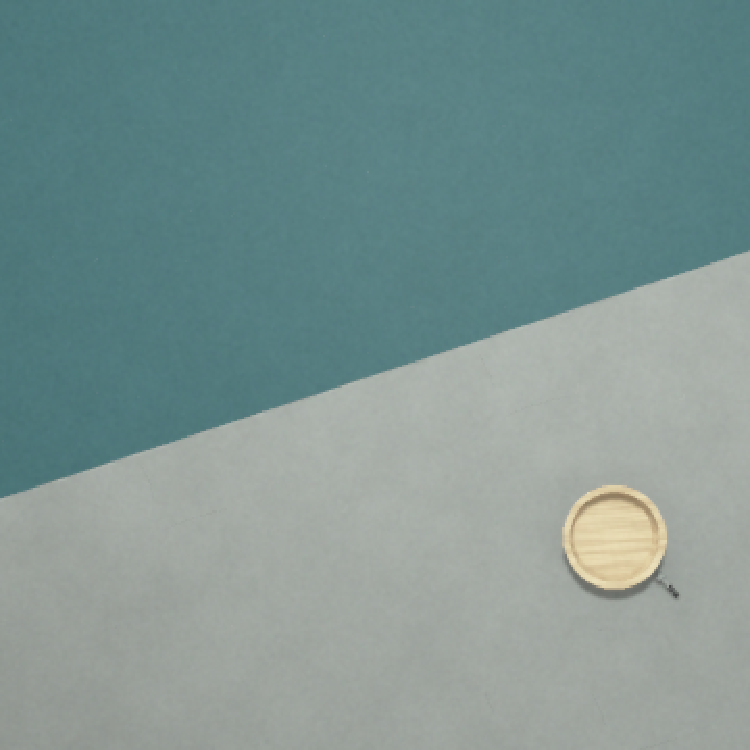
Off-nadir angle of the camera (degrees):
5°
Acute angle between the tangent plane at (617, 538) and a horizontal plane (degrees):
0°
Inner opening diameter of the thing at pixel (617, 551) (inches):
2.5 in
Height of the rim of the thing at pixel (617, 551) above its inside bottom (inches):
0.5 in
